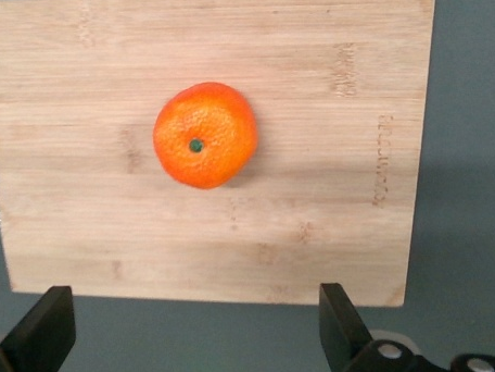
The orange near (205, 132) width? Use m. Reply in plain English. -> A gripper closing on the orange near (205, 132) needs an opening of about 0.069 metres.
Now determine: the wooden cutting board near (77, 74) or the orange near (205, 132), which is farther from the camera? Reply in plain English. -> Of the wooden cutting board near (77, 74) and the orange near (205, 132), the one sitting further away is the wooden cutting board.
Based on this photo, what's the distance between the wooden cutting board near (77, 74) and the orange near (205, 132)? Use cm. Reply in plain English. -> The wooden cutting board near (77, 74) and the orange near (205, 132) are 11.9 centimetres apart.
